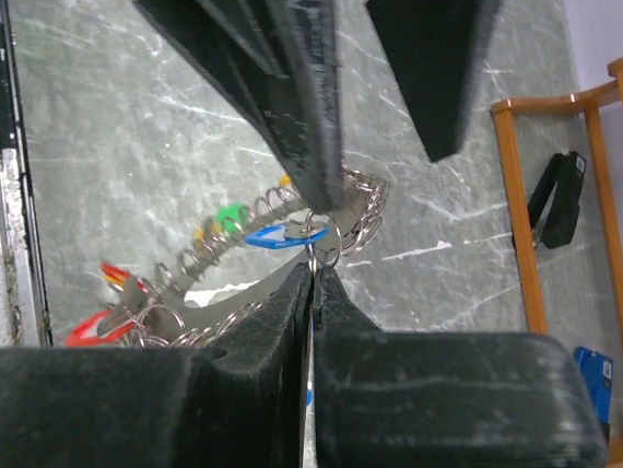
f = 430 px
estimated 3D distance, the spot at x=84, y=209 to the spot at x=211, y=410 (metres)	0.417
estimated 3D distance, the spot at x=24, y=268 to the spot at x=576, y=125 (metres)	0.707
estimated 3D distance, the spot at x=484, y=457 to the spot at x=594, y=250 (metres)	0.698
the spot at x=84, y=209 observed depth (metres)	0.403
the spot at x=525, y=191 depth (metres)	0.569
the spot at x=576, y=125 distance to camera (metres)	0.609
depth at the spot at x=24, y=268 (metres)	0.385
